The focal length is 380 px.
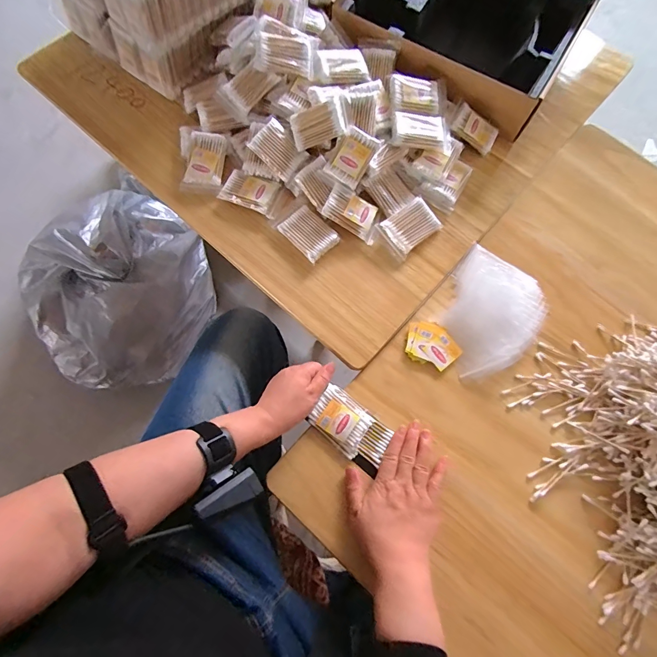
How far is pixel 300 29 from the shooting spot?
1.999 ft

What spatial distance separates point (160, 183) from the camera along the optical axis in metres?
0.59

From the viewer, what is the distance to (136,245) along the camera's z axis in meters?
0.95

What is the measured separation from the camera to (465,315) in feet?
1.75

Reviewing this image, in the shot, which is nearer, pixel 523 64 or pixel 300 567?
pixel 300 567

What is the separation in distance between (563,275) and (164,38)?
2.260ft

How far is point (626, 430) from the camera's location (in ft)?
1.58

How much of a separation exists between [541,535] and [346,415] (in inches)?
11.01

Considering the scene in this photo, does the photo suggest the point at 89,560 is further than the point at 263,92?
No

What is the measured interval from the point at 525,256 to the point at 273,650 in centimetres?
59.4

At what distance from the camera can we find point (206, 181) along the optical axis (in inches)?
22.98

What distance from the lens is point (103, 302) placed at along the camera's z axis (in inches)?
32.92

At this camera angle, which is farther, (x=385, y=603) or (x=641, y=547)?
(x=641, y=547)

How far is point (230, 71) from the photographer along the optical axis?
616 mm

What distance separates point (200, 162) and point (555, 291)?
1.873ft

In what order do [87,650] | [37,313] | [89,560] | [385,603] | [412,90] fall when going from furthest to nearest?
[37,313] > [412,90] > [385,603] > [89,560] > [87,650]

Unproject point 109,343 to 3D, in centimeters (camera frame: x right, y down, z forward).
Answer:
(-50.1, 3.4, 87.2)

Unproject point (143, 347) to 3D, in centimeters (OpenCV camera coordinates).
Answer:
(-45.3, 4.6, 93.2)

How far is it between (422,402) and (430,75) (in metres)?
0.51

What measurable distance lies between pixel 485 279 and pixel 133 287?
72.4 cm

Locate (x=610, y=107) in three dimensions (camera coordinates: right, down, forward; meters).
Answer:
(0.988, -0.775, 1.335)

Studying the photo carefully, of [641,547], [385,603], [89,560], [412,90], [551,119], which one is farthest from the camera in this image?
[551,119]

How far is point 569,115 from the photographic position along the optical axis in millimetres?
662
